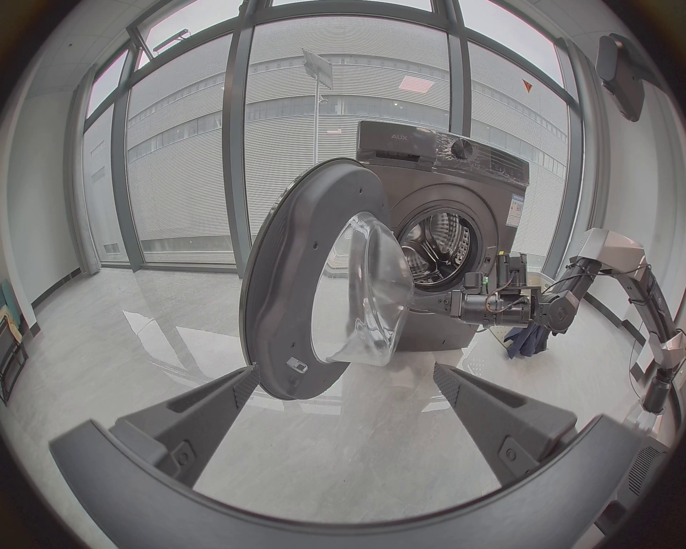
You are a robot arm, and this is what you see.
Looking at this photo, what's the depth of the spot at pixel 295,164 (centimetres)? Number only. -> 109.8
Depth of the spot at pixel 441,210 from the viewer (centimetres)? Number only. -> 49.2
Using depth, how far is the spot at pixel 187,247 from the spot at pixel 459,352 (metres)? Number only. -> 2.099
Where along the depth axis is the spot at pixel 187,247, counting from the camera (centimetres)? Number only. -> 134.3
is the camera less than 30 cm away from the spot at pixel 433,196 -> nope
